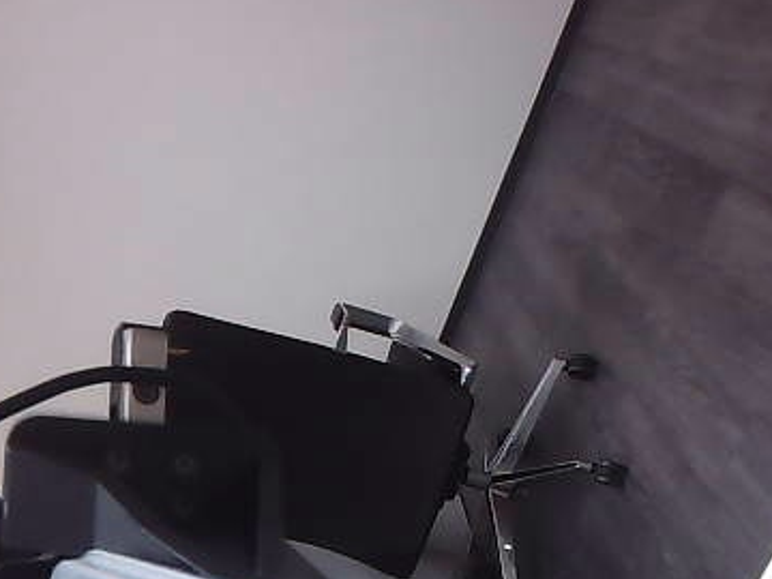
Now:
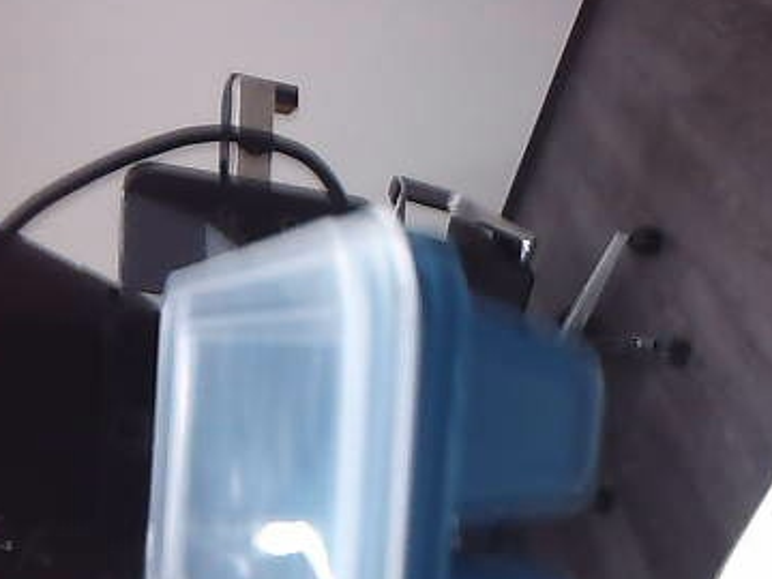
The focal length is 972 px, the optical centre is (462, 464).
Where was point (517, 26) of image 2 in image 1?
[456, 163]
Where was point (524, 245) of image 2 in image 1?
[463, 371]
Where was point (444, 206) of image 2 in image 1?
[386, 333]
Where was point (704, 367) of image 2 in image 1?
[641, 489]
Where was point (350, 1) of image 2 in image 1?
[295, 136]
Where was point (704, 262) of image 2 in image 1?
[639, 389]
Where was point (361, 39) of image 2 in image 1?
[305, 172]
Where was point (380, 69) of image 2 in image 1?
[324, 200]
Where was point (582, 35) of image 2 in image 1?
[517, 172]
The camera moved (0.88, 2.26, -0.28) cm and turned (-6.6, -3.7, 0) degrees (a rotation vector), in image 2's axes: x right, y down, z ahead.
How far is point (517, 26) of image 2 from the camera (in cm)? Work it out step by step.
In image 1: (456, 163)
Lens distortion: small
With the camera's turn undone = (456, 163) rotated by (6.6, 3.7, 0) degrees = (520, 34)
Shift in y = 34 - 26 = 8 px, too small to triangulate
Depth: about 319.4 cm
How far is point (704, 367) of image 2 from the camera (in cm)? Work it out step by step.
In image 1: (641, 489)
Lens distortion: small
With the camera's turn undone = (641, 489) rotated by (6.6, 3.7, 0) degrees = (708, 376)
Shift in y = 376 - 367 = 9 px, too small to triangulate
Depth: about 206.1 cm
